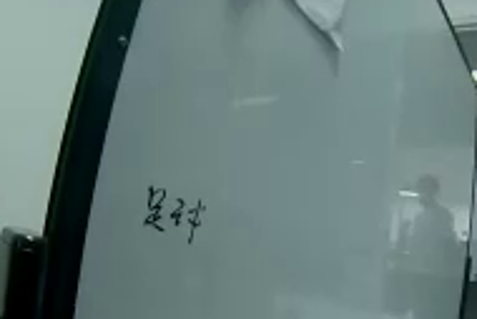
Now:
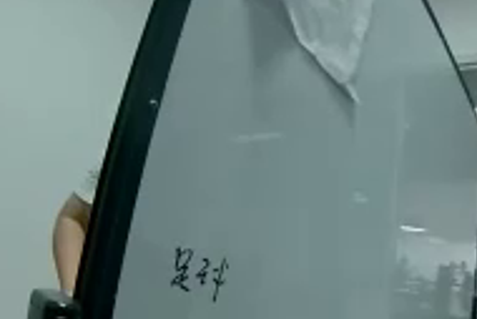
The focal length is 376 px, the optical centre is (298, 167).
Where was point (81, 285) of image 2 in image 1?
[50, 223]
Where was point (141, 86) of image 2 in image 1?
[108, 29]
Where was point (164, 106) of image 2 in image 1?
[132, 47]
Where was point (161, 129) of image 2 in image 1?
[131, 70]
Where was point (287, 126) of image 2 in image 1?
[267, 73]
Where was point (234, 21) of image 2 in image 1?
out of view
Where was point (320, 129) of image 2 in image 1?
[302, 78]
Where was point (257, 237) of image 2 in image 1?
[236, 185]
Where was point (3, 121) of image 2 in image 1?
out of view
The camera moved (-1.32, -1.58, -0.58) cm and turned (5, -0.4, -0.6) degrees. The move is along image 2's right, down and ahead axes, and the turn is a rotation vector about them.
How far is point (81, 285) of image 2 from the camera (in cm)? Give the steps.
Same point in image 1: (50, 223)
Lens distortion: too large to triangulate
Depth ≈ 16.7 cm
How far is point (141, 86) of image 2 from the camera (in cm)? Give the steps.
Same point in image 1: (108, 29)
Lens distortion: too large to triangulate
Depth ≈ 19.5 cm
